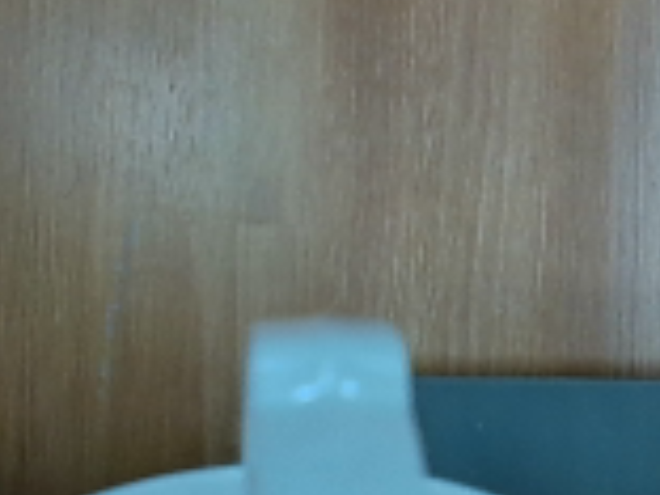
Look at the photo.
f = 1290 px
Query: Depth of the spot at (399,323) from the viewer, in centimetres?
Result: 28.0 cm
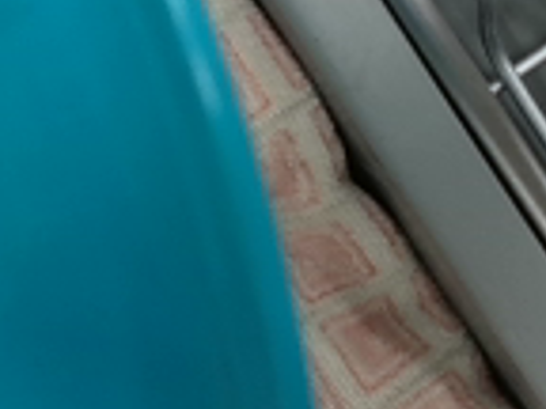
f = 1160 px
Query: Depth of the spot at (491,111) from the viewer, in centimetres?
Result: 20.4 cm
